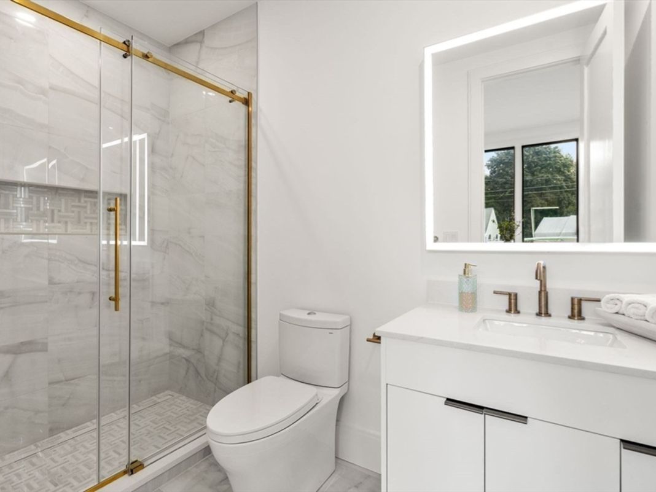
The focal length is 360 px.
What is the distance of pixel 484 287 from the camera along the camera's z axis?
1432 mm

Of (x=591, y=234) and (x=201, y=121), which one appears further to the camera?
(x=201, y=121)

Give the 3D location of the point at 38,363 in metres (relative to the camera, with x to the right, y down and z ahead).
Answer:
(-1.55, 0.63, 1.93)

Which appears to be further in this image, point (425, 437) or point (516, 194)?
point (516, 194)

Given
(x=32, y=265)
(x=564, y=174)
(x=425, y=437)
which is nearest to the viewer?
(x=425, y=437)

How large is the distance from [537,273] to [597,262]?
20 centimetres

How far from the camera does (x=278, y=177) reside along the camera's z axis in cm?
204

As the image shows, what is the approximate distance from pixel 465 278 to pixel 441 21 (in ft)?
3.60

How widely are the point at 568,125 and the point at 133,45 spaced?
1.88m

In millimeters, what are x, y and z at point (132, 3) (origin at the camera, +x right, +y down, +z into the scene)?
(-1159, -1435, 2126)

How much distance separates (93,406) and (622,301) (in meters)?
2.36

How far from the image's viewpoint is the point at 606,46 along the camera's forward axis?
48.7 inches

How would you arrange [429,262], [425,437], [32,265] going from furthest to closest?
[32,265]
[429,262]
[425,437]

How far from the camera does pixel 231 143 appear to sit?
2094 millimetres

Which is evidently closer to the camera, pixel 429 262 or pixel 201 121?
pixel 429 262

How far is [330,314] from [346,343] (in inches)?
6.4

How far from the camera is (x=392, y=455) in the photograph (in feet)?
3.74

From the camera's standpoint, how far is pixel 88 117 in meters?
1.95

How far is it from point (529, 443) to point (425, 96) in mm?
1333

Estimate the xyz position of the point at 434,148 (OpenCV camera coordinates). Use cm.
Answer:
(47, -43, 156)

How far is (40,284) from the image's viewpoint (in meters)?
1.93

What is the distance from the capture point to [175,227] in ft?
6.16

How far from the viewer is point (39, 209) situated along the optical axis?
6.33 feet
